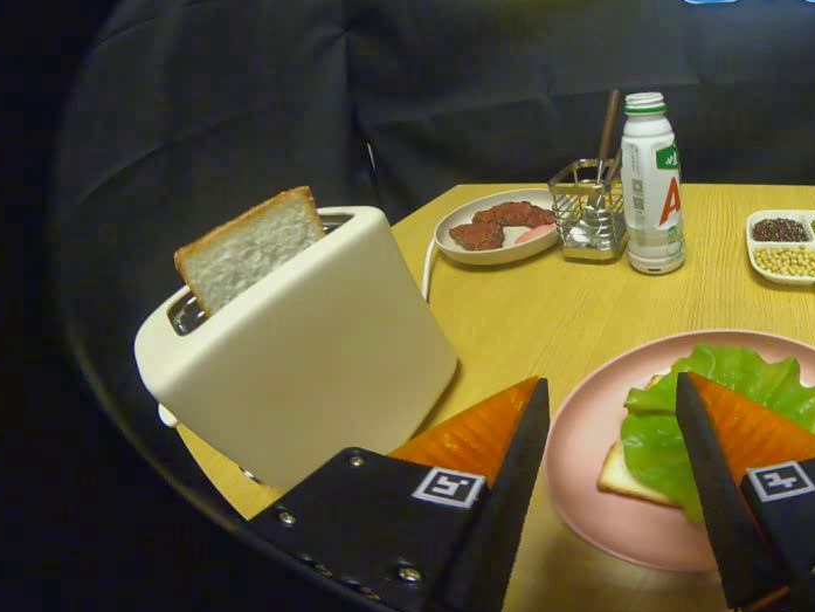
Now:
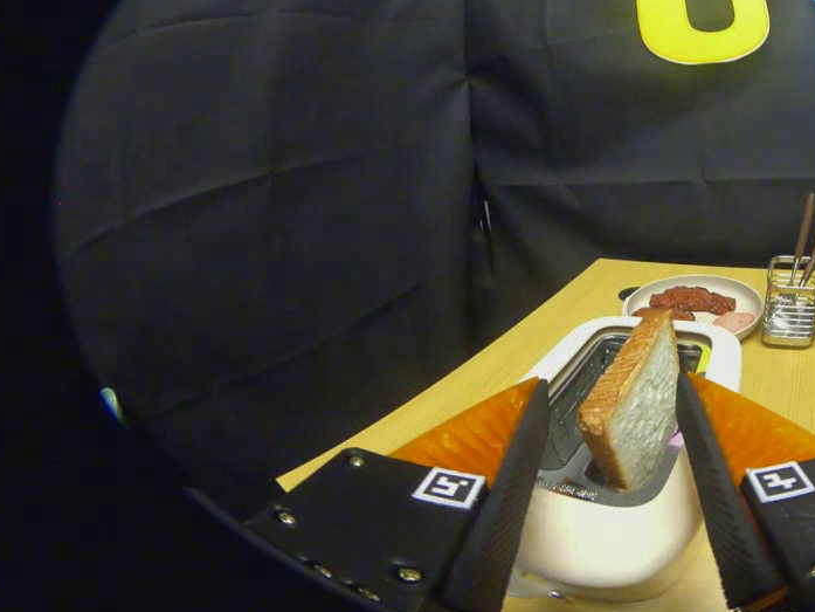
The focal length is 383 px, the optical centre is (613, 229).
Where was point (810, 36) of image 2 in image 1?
out of view
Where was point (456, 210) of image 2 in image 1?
[337, 154]
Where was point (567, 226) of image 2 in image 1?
[434, 157]
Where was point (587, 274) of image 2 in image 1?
[437, 200]
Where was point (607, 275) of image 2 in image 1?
[456, 200]
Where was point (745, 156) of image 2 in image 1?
[589, 72]
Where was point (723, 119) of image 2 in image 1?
[565, 38]
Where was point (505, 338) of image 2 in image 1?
hidden
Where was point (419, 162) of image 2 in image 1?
[298, 114]
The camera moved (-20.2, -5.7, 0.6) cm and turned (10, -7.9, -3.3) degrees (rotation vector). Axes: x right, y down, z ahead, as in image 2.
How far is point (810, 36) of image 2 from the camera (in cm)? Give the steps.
In image 1: out of view, so can't triangulate
Depth by eye ≈ 61.8 cm
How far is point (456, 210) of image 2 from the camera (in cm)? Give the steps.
In image 1: (337, 154)
Lens distortion: too large to triangulate
Depth by eye ≈ 91.8 cm
